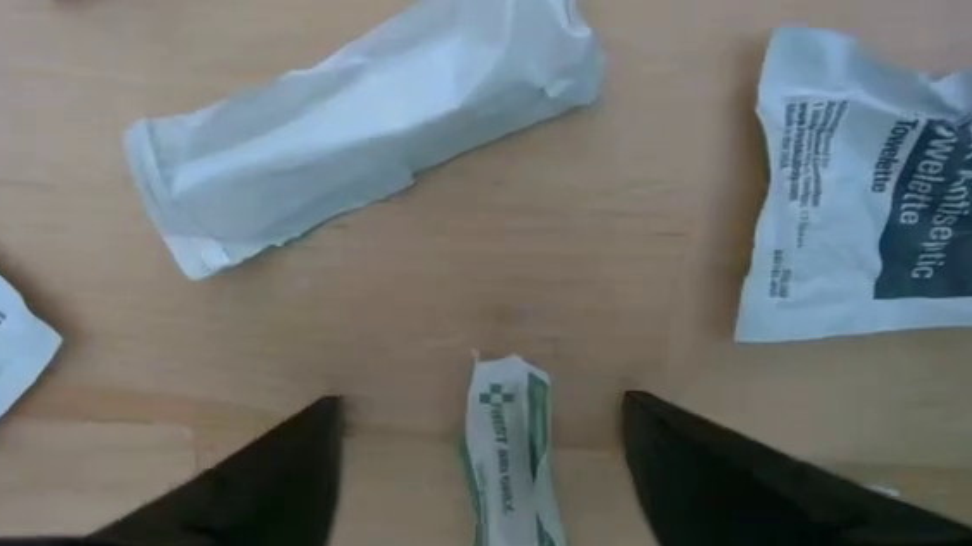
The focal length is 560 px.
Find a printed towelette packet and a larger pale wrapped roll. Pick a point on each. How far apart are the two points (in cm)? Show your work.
Printed towelette packet: pixel (874, 179), depth ≈ 9.0 cm
Larger pale wrapped roll: pixel (362, 128), depth ≈ 9.3 cm
Offset across the image ≈ 8.4 cm
Depth offset = 9.3 − 9.0 = 0.3 cm
Straight-line distance = √(offset across the image² + depth offset²) = √(8.4² + 0.3²) = 8.4 cm
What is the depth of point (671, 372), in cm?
10.5
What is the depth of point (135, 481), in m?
0.12
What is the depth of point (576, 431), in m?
0.11
